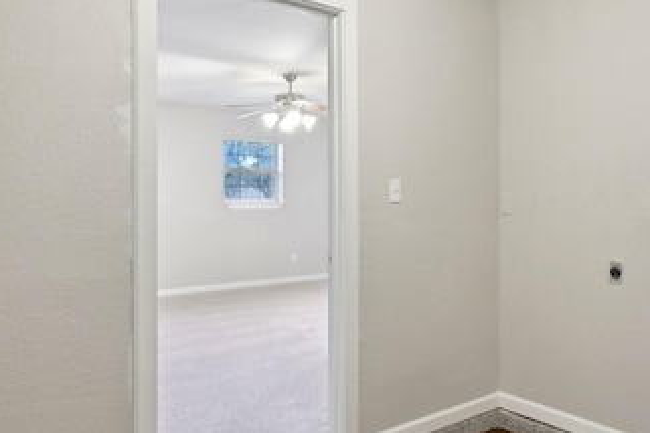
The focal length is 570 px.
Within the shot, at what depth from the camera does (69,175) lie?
1.94 meters

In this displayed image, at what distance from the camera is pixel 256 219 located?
8150mm

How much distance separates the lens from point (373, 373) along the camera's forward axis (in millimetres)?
2605

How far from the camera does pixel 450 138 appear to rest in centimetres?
287

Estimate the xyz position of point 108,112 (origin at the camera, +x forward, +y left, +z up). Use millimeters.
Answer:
(2001, 704, 347)

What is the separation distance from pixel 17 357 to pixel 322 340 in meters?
3.13

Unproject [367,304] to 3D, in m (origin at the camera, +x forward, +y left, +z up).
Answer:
(2.59, -0.21, -0.40)

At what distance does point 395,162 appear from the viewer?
2.68 meters

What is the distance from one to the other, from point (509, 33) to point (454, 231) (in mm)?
1140

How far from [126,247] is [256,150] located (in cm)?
636

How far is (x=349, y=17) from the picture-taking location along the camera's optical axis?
2.51 m

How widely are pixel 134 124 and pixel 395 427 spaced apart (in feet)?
5.78

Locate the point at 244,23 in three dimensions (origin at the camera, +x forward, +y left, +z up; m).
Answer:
(4.03, 0.53, 1.33)

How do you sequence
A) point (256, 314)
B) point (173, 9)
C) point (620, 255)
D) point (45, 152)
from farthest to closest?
1. point (256, 314)
2. point (173, 9)
3. point (620, 255)
4. point (45, 152)

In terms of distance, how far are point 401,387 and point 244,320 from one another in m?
3.26

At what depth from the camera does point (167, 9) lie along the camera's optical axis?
12.4ft

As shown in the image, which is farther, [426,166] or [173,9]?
[173,9]

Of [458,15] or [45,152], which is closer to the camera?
[45,152]

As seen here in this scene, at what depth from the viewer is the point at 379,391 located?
263 centimetres

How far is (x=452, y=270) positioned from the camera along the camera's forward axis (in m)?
2.88

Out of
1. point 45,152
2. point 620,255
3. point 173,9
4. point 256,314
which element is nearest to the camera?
point 45,152

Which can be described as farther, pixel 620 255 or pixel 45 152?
pixel 620 255

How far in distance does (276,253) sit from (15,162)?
21.2 feet
